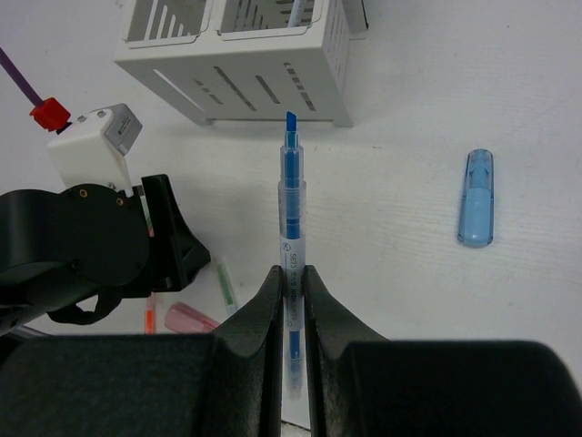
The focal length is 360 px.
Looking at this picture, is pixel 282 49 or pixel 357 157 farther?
pixel 357 157

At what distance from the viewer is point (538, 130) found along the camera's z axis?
30.9 cm

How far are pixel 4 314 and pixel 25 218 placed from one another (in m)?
0.07

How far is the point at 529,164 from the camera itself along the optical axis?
0.31 metres

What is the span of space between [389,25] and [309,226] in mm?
225

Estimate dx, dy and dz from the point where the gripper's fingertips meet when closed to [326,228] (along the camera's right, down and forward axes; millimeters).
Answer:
(29, -13, 205)

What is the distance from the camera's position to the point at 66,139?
26.0 cm

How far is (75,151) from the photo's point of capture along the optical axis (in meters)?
0.26

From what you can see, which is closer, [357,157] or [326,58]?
[326,58]

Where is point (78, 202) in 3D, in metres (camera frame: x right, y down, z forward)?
(-0.109, -0.011, 0.176)

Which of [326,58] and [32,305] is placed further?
[326,58]

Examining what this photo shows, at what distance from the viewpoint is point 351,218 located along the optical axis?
34.8 cm

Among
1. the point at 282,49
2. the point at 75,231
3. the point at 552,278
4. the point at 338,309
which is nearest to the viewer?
the point at 338,309

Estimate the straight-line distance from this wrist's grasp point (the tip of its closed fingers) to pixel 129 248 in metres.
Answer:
0.10

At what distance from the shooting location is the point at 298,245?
13.4 cm

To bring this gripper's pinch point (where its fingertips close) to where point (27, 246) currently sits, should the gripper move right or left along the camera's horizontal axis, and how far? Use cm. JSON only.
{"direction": "left", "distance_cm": 11.7}

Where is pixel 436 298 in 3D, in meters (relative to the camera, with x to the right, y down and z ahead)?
(0.122, 0.065, 0.312)

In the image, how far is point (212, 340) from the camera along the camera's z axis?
1.35 inches

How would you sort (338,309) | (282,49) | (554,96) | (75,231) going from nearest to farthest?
1. (338,309)
2. (75,231)
3. (282,49)
4. (554,96)

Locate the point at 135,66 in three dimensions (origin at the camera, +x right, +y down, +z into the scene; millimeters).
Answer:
(-141, -137, 307)

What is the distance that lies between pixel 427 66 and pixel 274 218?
0.704 feet

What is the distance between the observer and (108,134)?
261 millimetres

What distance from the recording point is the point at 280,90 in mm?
309

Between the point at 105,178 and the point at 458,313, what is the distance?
1.009ft

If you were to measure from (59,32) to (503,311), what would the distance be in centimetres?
68.7

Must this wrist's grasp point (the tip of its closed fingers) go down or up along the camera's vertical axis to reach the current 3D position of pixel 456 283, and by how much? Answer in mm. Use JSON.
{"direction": "down", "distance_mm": 34}

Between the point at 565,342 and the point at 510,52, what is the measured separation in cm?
25.7
